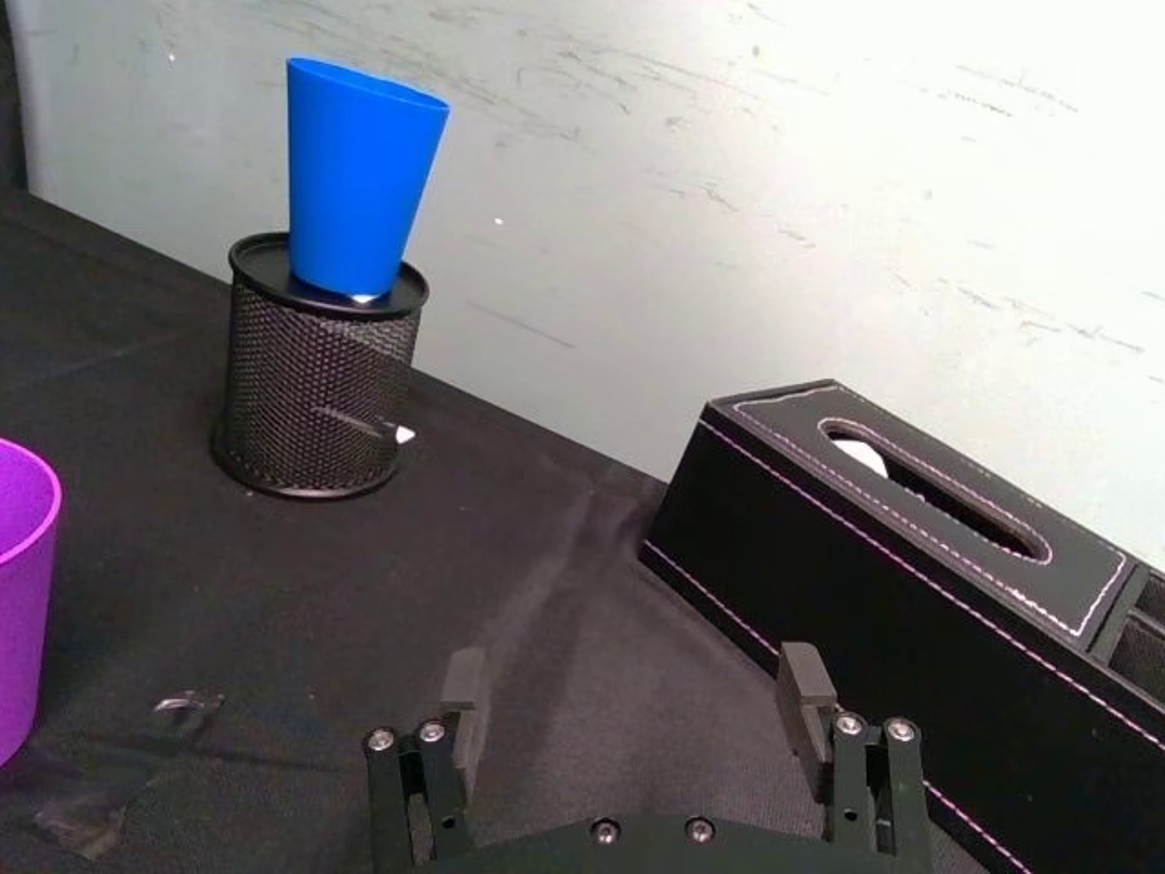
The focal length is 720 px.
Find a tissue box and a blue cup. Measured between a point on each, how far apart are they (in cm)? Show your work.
Tissue box: pixel (960, 609), depth ≈ 26.5 cm
Blue cup: pixel (361, 132), depth ≈ 26.2 cm
Gap in the image plane ≈ 28.3 cm
Depth gap = 26.5 - 26.2 = 0.3 cm
Straight-line distance = sqrt(gap in the image plane^2 + depth gap^2) = sqrt(28.3^2 + 0.3^2) = 28.3 cm
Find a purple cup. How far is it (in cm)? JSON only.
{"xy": [30, 487], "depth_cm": 18.7}
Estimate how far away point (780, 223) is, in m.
0.606
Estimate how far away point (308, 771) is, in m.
0.219
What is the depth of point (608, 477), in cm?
43.2
